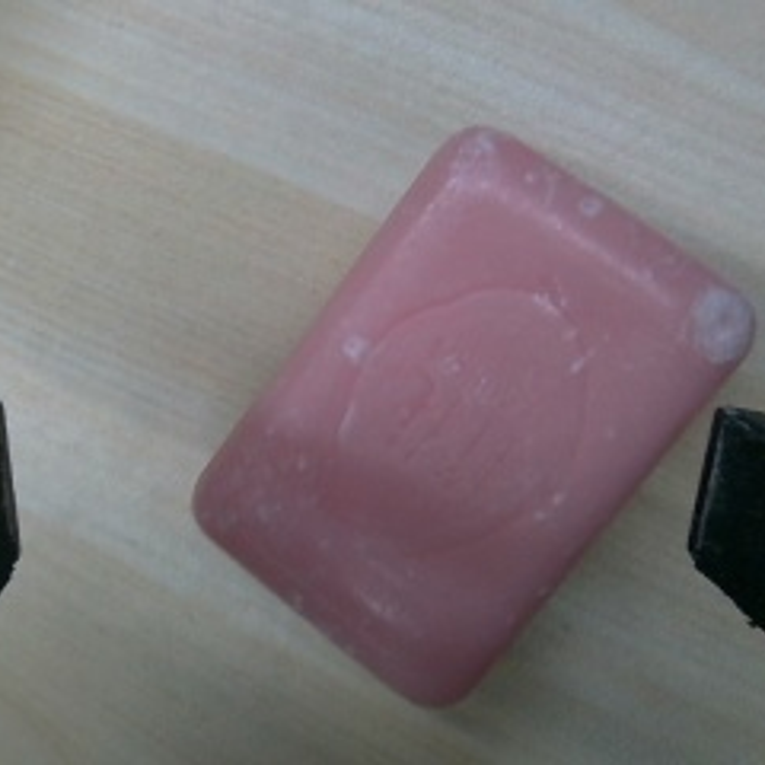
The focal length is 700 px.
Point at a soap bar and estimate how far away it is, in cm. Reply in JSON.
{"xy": [476, 419], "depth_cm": 9.8}
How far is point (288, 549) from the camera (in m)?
0.104
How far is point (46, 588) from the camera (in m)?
0.145
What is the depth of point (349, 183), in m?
0.131
